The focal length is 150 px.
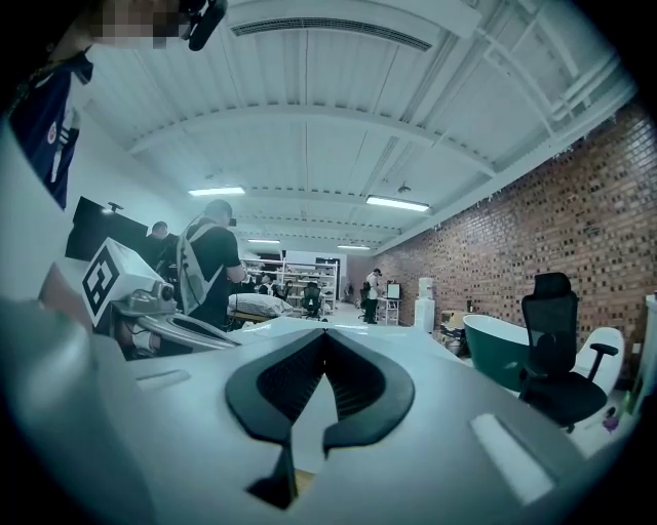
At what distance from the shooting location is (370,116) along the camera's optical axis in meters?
1.30

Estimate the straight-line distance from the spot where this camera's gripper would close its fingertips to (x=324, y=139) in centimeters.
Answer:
229.6

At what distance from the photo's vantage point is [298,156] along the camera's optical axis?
204.7 cm

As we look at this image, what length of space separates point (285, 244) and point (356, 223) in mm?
2259

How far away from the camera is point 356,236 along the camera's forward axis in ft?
15.34

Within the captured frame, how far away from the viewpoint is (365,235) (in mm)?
4462

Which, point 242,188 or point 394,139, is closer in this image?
point 394,139

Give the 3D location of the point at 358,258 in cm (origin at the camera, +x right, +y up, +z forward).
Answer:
(100.5, -0.7, 501.9)

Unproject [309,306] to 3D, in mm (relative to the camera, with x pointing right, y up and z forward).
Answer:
(-543, -1386, 4393)

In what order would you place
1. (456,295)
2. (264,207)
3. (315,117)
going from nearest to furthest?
(315,117) → (456,295) → (264,207)

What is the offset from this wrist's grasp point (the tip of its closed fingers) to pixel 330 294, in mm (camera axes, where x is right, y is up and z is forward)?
(69, -1116, 4815)

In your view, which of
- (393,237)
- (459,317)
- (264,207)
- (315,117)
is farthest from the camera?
(393,237)

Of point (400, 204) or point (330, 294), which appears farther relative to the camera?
point (330, 294)

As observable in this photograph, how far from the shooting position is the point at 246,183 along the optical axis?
8.674ft

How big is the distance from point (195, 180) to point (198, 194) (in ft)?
1.76

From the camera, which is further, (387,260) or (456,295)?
(387,260)

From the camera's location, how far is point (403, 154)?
182.8 centimetres

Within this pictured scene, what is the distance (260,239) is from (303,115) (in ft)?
13.14

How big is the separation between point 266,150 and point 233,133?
20.47 inches

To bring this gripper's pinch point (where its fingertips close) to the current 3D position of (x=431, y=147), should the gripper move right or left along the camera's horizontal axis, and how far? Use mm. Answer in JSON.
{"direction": "right", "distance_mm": 1255}

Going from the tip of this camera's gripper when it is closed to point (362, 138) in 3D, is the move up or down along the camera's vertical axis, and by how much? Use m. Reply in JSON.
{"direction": "up", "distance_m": 1.600}

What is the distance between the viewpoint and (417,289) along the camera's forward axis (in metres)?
3.50

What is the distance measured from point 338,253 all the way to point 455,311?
349.6 cm

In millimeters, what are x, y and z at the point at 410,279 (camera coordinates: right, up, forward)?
(2200, -558, 3861)

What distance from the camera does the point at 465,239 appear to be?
2.19m

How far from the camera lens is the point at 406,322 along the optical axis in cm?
377.9

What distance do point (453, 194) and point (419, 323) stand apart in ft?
8.85
